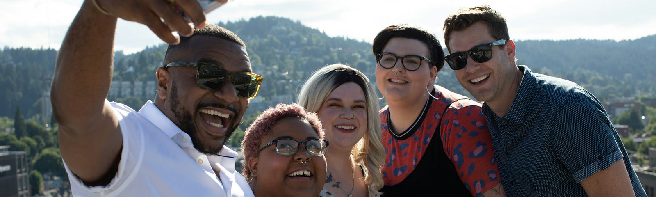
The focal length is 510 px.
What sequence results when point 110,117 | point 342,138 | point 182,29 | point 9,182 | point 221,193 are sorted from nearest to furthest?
1. point 182,29
2. point 110,117
3. point 221,193
4. point 342,138
5. point 9,182

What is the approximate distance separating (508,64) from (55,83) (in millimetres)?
2909

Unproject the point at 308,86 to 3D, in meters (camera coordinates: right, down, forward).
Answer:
(-0.15, -0.09, 3.87)

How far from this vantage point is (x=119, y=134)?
1874 millimetres

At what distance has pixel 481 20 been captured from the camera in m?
3.55

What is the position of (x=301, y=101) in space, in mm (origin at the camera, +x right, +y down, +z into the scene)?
(-206, 24, 3932)

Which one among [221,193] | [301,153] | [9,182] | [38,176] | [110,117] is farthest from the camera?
[38,176]

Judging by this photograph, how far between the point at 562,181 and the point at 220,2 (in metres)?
2.66

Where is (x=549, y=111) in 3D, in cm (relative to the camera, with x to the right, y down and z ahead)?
(138, 8, 320)

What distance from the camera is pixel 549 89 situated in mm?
3291

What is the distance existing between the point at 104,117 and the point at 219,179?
2.99ft

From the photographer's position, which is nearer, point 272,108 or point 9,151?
point 272,108

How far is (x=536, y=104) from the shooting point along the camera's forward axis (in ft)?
10.8

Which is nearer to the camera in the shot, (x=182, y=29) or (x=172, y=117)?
(x=182, y=29)

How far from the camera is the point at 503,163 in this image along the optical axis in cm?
346

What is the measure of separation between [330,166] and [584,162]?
5.39 ft

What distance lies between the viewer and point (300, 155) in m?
2.85

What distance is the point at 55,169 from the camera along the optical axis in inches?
3009

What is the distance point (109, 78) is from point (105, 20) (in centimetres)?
21

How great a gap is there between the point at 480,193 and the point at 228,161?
1696mm

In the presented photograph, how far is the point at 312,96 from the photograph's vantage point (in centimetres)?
383

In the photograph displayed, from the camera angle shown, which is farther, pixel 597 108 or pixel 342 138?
pixel 342 138

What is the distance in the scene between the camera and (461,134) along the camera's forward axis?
11.6 ft
